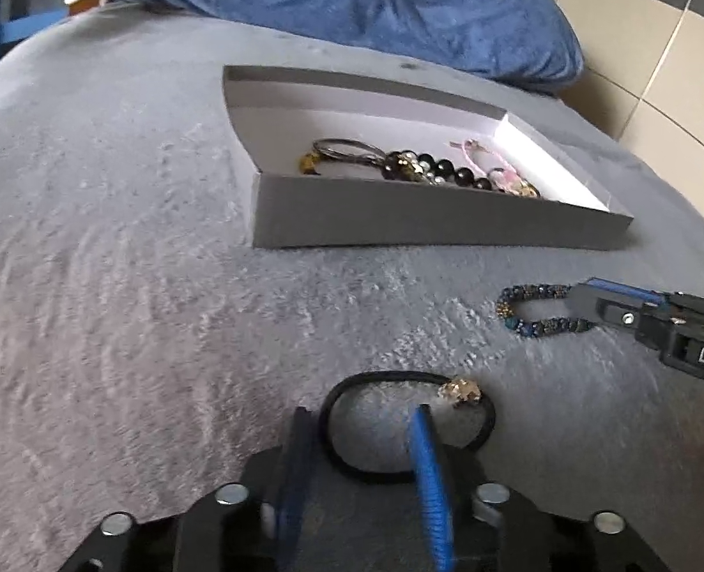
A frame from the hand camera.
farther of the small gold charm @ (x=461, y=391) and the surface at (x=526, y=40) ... the surface at (x=526, y=40)
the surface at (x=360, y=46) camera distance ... 829 mm
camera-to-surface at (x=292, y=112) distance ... 294 mm
